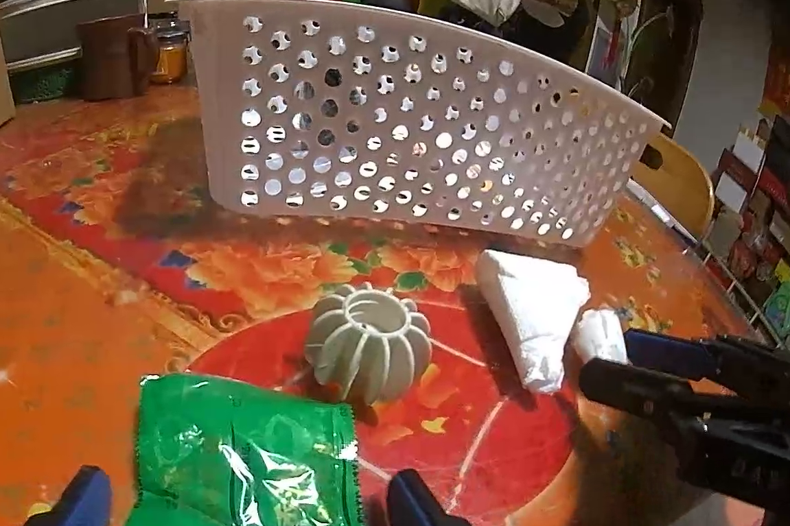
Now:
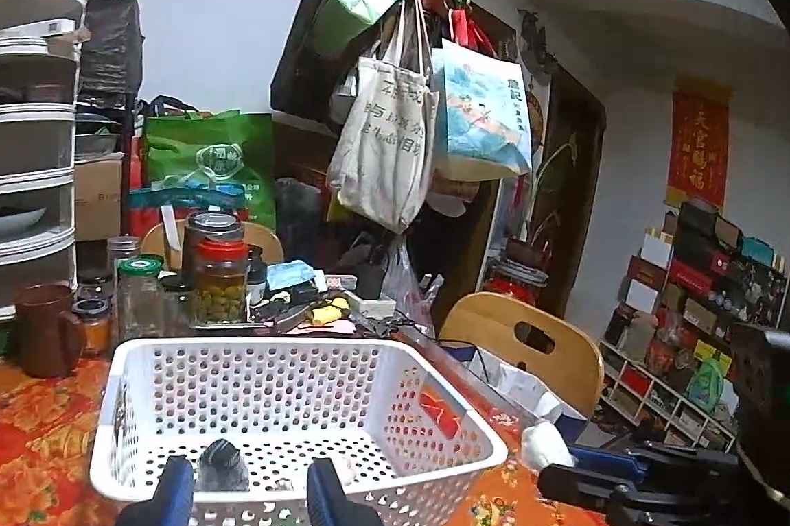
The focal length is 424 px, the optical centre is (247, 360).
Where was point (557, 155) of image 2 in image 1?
[652, 22]
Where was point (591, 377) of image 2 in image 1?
[699, 201]
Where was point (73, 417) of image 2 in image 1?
[139, 115]
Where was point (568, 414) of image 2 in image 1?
[679, 229]
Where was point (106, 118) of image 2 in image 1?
out of view
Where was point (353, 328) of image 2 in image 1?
hidden
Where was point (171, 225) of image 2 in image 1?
hidden
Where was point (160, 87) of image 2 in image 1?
out of view
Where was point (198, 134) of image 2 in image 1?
out of view
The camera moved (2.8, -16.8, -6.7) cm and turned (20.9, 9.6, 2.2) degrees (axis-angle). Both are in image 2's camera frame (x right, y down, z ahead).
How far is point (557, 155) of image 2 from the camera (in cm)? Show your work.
In image 1: (652, 22)
Lens distortion: too large to triangulate
Depth by eye ≈ 163.9 cm
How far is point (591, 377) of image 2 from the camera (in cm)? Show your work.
In image 1: (699, 201)
Lens distortion: too large to triangulate
Depth by eye ≈ 60.5 cm
